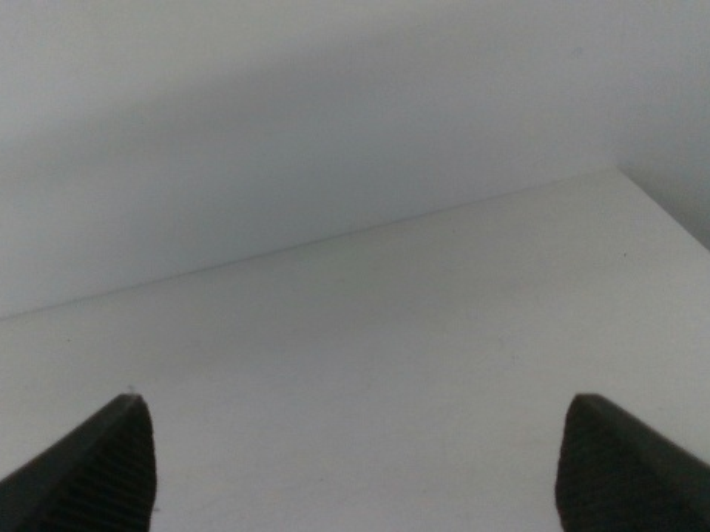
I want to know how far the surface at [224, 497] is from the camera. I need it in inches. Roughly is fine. It's about 15 in away.
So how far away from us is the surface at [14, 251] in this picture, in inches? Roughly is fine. I'd estimate 25 in.
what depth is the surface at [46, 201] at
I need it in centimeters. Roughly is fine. Approximately 62 cm.
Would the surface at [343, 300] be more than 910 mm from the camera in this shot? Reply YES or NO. NO
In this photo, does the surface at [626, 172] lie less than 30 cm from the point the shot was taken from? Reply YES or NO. NO
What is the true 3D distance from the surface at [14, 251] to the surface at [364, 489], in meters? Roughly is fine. Looks like 0.47 m.
